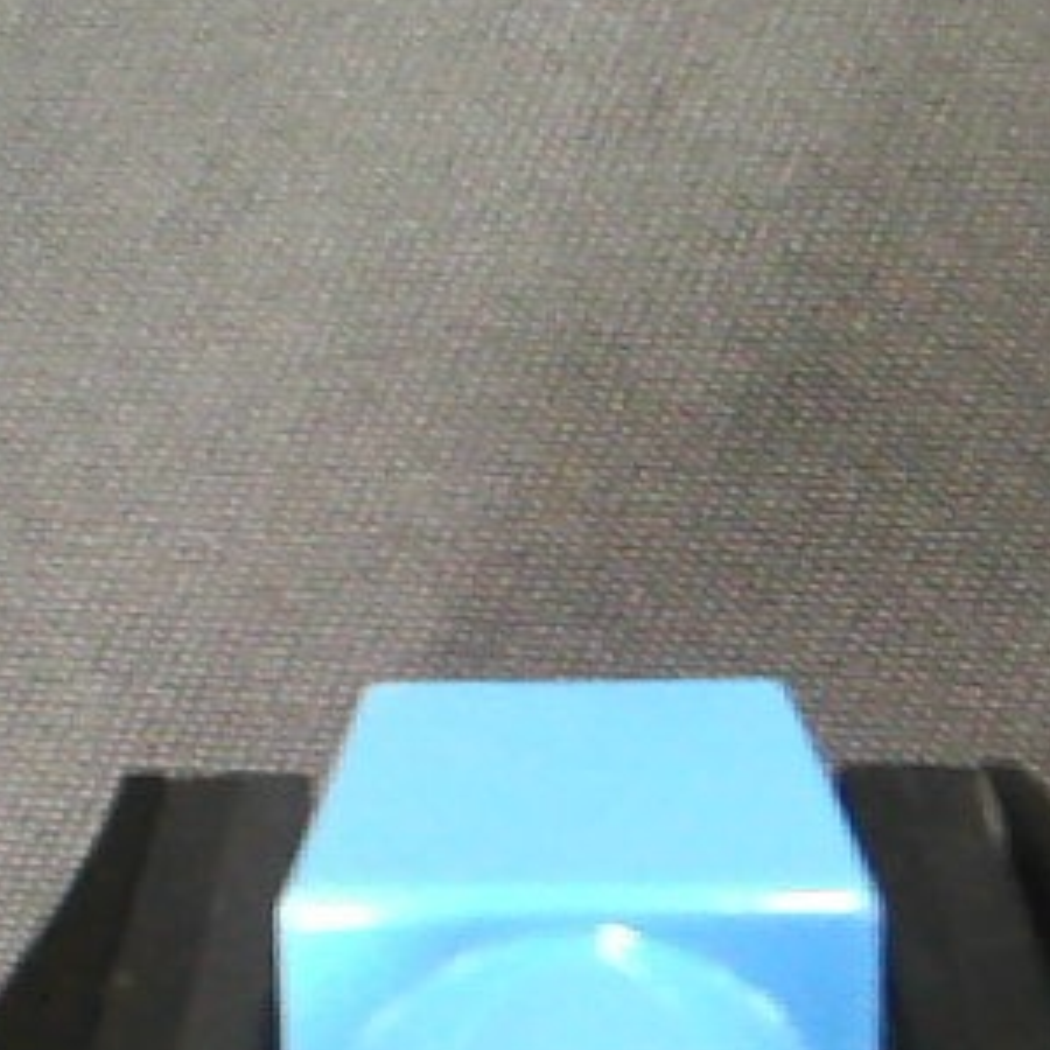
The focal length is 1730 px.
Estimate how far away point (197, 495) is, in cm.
24.3
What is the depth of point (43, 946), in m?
0.095
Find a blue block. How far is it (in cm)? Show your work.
Position in the image: (586, 925)
Opposite edges: (281, 1004), (880, 1004)
Apparent size = 880 − 281 = 599 px
Actual size ≈ 3.0 cm
Depth = focal length × actual size ÷ apparent size = 1730 × 3.0 ÷ 599 = 8.7 cm
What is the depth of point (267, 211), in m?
0.249
